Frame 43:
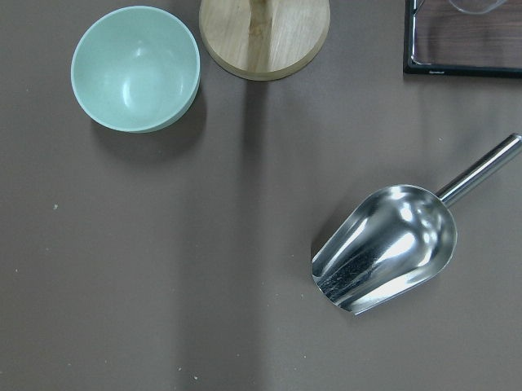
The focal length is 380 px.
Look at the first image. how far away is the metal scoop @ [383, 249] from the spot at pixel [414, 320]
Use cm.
8.4 centimeters.
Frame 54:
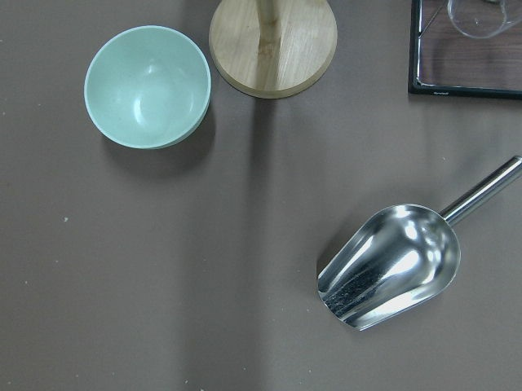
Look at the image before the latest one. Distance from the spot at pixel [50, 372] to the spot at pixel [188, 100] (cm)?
33.3 centimeters.
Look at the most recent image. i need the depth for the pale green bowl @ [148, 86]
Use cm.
44.2 centimeters.
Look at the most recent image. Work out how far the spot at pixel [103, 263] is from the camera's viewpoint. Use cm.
43.0 centimeters.
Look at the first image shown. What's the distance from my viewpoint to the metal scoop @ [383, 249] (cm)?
38.2 centimeters.
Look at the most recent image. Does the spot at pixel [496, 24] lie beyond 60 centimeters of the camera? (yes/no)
No.
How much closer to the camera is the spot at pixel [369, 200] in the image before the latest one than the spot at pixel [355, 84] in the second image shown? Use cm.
6.2 centimeters.
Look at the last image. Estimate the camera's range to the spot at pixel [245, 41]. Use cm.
44.0 centimeters.
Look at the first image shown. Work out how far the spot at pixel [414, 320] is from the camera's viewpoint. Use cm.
39.2 centimeters.
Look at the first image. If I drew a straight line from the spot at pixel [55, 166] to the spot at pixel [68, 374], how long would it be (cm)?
23.3 centimeters.
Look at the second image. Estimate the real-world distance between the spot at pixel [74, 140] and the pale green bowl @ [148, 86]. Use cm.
11.1 centimeters.
